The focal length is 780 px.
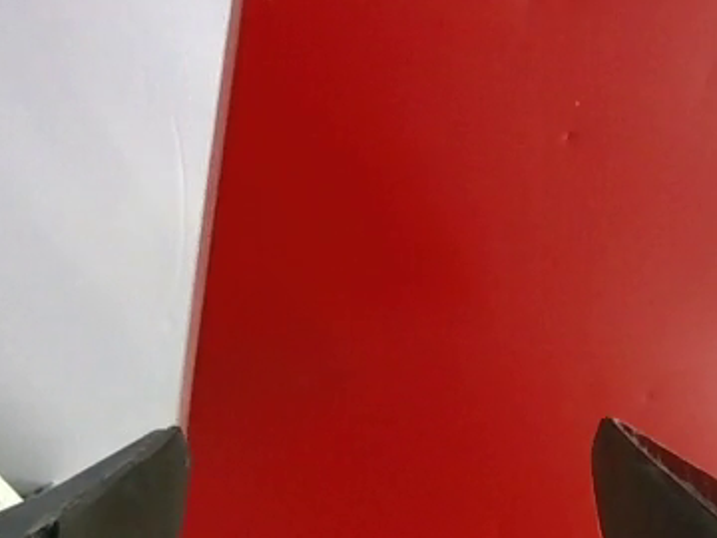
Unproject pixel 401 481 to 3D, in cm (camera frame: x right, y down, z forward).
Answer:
(1.1, 5.2, 18.9)

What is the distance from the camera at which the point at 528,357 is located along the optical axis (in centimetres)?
19.2

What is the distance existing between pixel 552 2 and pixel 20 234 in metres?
0.568

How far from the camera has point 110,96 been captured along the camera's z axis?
0.608m

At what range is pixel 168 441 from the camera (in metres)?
0.136

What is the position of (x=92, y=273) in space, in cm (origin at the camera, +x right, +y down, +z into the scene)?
(-22.5, 0.6, 67.5)

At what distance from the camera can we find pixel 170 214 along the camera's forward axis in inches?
26.39

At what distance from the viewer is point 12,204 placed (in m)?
0.625

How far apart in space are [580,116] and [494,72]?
2.4 centimetres

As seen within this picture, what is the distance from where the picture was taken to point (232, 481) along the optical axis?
0.542 ft

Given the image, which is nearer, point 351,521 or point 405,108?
point 405,108

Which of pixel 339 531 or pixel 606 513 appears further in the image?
pixel 339 531

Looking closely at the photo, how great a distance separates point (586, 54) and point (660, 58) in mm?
19

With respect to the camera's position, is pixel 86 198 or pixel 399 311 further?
pixel 86 198

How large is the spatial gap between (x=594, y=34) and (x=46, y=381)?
0.660m

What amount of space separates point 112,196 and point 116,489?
1.861 ft

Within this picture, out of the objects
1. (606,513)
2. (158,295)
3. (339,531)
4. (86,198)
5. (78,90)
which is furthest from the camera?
(158,295)

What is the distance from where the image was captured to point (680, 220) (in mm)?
190

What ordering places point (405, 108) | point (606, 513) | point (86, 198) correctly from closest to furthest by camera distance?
point (606, 513) → point (405, 108) → point (86, 198)

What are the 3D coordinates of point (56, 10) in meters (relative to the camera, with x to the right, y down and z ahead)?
(-0.209, -0.178, 0.568)

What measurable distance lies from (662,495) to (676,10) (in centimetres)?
11.2

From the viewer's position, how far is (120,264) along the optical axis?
0.679 m

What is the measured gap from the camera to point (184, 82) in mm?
619
